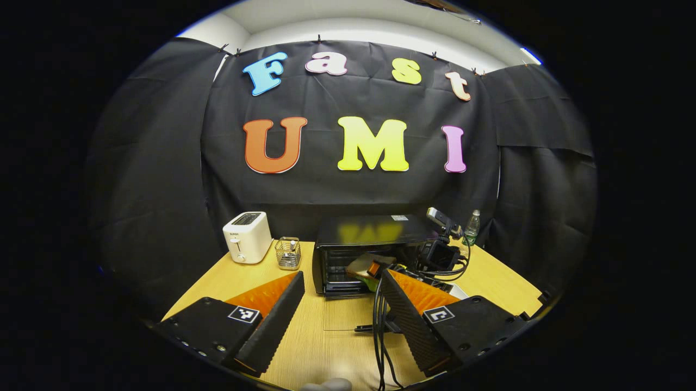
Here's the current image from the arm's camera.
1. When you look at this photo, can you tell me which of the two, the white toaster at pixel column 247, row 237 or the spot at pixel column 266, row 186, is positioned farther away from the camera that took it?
The spot at pixel column 266, row 186
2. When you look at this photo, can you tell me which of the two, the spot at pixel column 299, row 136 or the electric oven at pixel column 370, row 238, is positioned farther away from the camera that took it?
The spot at pixel column 299, row 136
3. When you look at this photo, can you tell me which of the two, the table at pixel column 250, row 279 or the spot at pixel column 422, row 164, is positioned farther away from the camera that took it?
The spot at pixel column 422, row 164
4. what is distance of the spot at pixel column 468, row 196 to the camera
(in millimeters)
779 mm
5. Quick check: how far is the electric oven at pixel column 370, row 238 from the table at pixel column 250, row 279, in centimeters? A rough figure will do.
38 cm
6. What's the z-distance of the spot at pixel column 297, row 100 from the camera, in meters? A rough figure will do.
0.63 m
